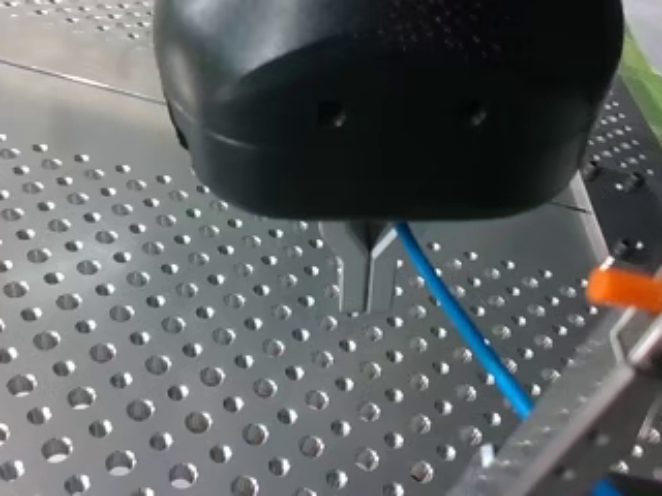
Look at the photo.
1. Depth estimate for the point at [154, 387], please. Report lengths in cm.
About 22.1 cm
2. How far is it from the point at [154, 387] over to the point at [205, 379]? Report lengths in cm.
About 1.9 cm
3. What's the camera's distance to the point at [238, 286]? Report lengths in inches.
About 10.5 in
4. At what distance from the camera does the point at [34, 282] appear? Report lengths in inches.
About 9.5 in
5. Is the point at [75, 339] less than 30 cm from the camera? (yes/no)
Yes
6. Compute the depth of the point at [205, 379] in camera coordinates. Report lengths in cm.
About 23.1 cm
